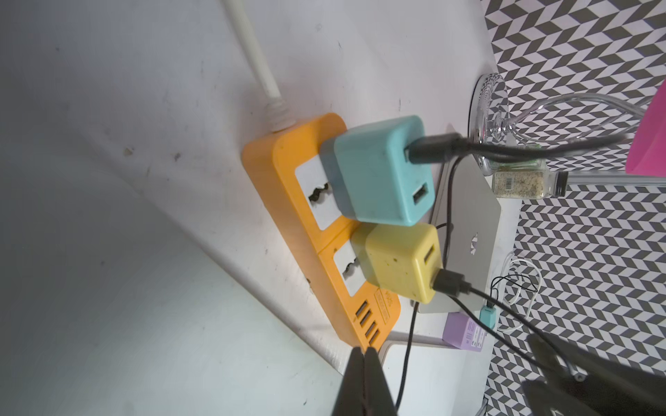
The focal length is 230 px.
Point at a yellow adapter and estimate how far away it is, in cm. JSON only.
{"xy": [399, 252], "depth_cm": 12.5}
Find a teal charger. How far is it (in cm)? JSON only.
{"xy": [382, 187], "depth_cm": 10.5}
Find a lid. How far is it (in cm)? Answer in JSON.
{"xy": [558, 182], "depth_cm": 42.4}
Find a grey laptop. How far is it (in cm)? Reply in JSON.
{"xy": [475, 205], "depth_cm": 39.3}
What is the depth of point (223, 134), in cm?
11.7
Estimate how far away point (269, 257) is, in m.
0.144
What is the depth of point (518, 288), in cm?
78.0
